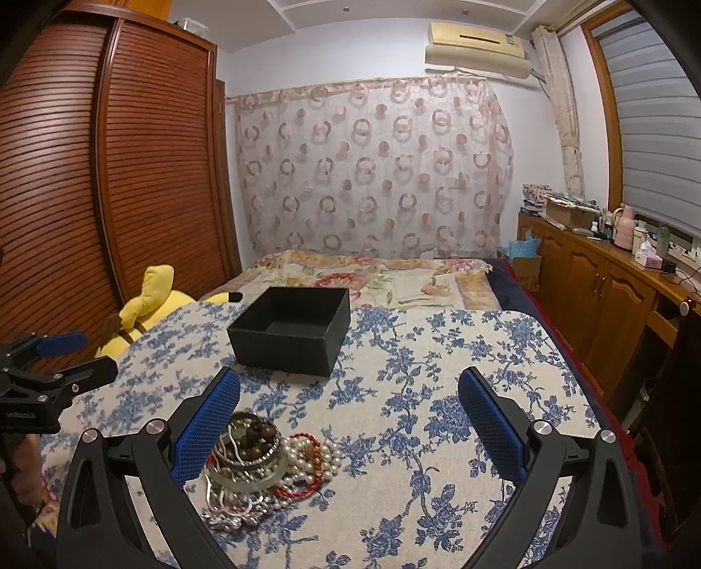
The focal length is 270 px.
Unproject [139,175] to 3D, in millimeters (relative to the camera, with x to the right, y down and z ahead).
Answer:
(-812, -464, 733)

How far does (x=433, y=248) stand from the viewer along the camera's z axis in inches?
84.77

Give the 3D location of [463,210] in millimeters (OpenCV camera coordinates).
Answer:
(922, -682, 1962)

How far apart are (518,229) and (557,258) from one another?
0.635 meters

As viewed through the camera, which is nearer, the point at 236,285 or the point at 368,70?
the point at 236,285

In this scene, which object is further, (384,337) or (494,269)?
(494,269)

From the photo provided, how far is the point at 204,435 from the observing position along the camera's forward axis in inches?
2.90

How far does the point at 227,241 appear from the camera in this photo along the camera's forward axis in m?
1.433

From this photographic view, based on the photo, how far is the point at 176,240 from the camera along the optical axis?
3.326ft

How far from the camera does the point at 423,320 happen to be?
397 millimetres

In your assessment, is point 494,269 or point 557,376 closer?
point 557,376

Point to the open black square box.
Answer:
[291,335]

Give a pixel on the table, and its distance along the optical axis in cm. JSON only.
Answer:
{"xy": [438, 394], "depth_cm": 26.4}

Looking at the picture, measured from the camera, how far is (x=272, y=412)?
256mm

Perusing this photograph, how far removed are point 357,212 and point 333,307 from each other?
1873mm

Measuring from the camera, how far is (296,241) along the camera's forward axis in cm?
231.5

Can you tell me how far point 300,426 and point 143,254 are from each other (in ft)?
3.264

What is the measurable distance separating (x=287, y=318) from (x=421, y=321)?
209mm

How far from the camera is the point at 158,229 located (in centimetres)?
89.4
